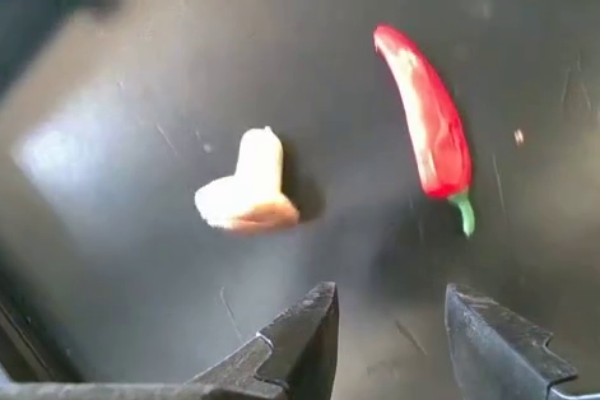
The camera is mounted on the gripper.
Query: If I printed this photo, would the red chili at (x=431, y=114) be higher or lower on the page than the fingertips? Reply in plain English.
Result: In the photo, the red chili at (x=431, y=114) appears higher than the fingertips.
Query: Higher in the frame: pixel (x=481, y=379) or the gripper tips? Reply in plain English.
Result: In the frame, the gripper tips appear higher than pixel (x=481, y=379).
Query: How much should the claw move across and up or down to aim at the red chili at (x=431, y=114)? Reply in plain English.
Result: 10 millimeters right and 47 millimeters up should do it.
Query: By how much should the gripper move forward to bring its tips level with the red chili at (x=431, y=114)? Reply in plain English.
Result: About 22 millimeters along the axis.
